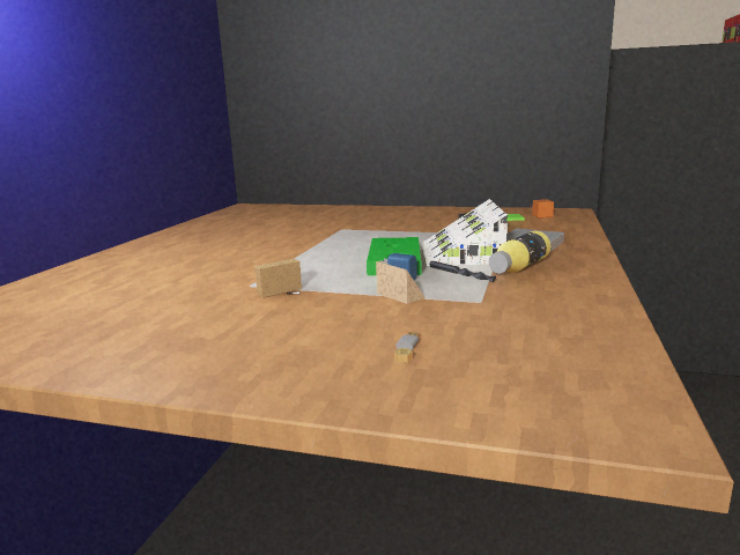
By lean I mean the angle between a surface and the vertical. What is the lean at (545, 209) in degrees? 0
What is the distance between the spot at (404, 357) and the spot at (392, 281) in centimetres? 18.9
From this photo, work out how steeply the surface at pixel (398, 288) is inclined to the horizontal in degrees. 90
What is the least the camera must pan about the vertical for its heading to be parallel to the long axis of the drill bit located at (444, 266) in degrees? 41
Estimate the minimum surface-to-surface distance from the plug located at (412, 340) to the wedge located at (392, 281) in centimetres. 10.3
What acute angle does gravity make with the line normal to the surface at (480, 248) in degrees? 90
